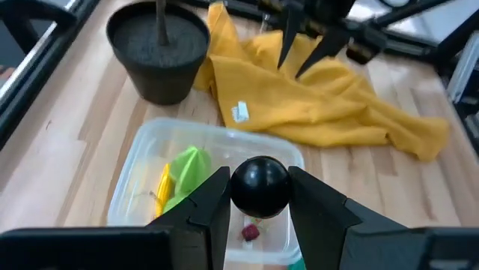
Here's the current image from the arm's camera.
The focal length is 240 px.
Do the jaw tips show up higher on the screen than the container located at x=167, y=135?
no

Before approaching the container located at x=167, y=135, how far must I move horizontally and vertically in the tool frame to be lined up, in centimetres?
left 9.1 cm and down 3.2 cm

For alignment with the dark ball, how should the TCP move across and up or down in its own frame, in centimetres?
left 0.3 cm and up 0.8 cm

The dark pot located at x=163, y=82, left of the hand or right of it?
left

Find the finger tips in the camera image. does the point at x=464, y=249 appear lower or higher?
lower

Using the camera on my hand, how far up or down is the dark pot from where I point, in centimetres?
up 1.7 cm

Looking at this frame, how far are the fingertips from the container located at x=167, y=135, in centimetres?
17.9 cm

